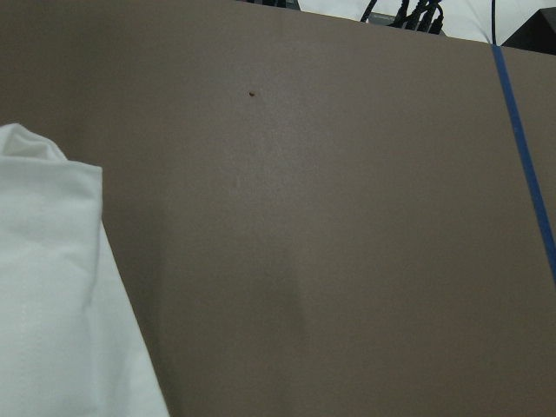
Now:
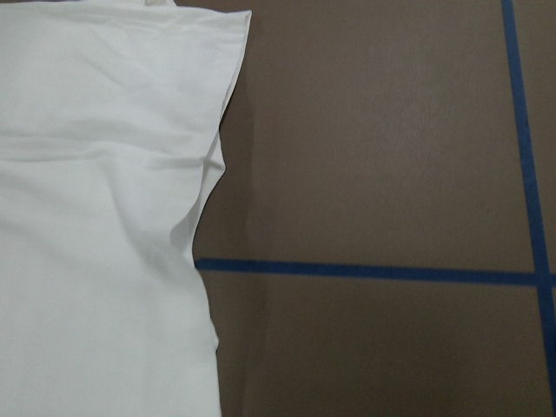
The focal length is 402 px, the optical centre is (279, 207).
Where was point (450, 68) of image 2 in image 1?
[513, 355]
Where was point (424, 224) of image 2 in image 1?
out of view
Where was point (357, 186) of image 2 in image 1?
out of view
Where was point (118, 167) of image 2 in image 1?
out of view
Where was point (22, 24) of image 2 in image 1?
out of view
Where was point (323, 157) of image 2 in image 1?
out of view
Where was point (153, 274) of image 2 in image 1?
out of view
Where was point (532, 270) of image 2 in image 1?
out of view
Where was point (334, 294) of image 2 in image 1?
out of view
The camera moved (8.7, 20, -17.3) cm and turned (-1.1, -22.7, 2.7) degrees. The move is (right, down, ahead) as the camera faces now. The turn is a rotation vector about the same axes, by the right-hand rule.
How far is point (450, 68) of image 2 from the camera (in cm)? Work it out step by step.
Match in image 1: (513, 355)
Lens distortion: small
With the camera's turn undone = (513, 355) rotated by (1.1, 22.7, -2.7) degrees = (818, 388)
Disparity in x = 818 - 450 = 368 px
Pixels from centre = 818 - 279 = 539 px
Depth = (focal length * move right - pixels from centre * move ahead) / disparity = (402 * 8.7 - 539 * (-17.3)) / 368 = (3497.4 - (-9324.7)) / 368 = 12822.1 / 368 = 34.8 cm
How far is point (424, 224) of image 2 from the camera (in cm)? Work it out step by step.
Match in image 1: out of view, so can't triangulate
Estimated depth ~ 30.5 cm
